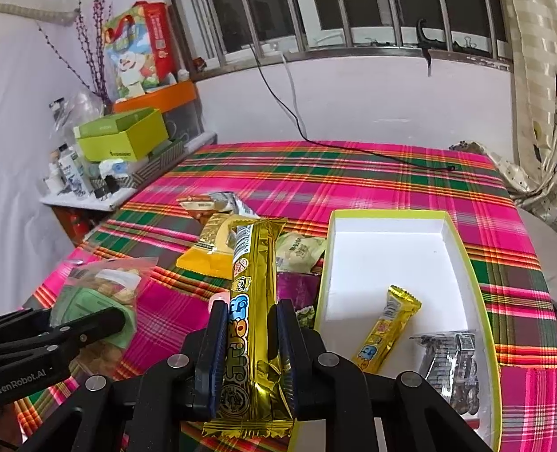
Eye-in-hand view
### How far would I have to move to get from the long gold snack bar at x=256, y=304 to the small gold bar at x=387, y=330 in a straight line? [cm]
about 14.0 cm

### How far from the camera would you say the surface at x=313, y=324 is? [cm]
about 21.5 cm

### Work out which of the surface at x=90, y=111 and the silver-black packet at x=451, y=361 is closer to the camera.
the silver-black packet at x=451, y=361

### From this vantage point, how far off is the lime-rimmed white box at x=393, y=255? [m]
about 0.296 m

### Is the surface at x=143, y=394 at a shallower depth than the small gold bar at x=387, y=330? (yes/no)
yes

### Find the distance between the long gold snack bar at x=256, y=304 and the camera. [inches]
about 4.5 in

